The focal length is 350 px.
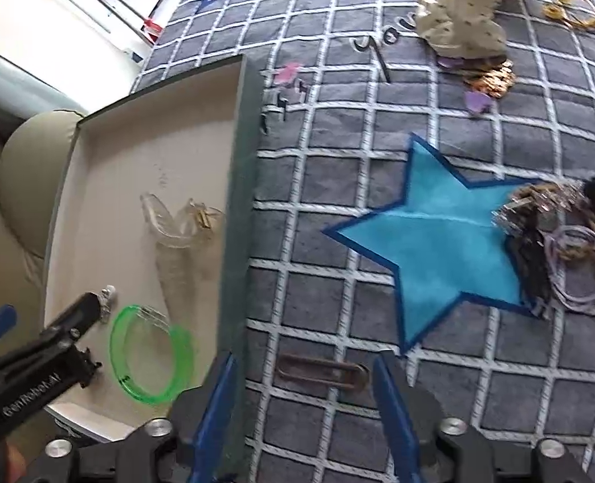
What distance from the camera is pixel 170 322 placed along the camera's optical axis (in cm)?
23.0

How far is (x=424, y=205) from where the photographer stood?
0.201 metres

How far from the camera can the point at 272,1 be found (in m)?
0.298

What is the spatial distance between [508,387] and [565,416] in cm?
4.5

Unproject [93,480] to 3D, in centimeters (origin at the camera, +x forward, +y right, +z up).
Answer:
(5.8, -5.0, -5.5)

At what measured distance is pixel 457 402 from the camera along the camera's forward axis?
0.544ft

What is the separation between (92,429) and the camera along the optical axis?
21.9 centimetres

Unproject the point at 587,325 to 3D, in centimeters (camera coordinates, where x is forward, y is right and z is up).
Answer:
(14.8, 16.9, -4.5)

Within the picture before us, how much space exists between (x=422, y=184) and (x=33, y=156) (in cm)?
63.7

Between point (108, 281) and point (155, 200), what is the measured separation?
0.289 feet

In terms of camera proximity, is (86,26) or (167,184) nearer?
(167,184)

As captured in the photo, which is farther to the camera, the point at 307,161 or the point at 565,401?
the point at 307,161

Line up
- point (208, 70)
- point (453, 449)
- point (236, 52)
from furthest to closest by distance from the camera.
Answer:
point (236, 52), point (208, 70), point (453, 449)

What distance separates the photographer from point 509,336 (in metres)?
0.165

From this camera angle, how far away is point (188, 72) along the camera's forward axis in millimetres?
255

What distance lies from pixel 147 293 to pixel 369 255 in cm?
16.8

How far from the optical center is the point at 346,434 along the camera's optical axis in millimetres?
183

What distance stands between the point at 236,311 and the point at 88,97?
1051mm

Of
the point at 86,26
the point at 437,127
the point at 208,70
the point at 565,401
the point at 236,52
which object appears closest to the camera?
the point at 565,401

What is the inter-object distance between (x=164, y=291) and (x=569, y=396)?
0.887 feet

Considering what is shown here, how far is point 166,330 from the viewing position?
22.6 centimetres

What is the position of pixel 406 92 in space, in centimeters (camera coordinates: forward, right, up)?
(22.3, 7.6, 10.6)

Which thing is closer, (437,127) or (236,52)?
(437,127)
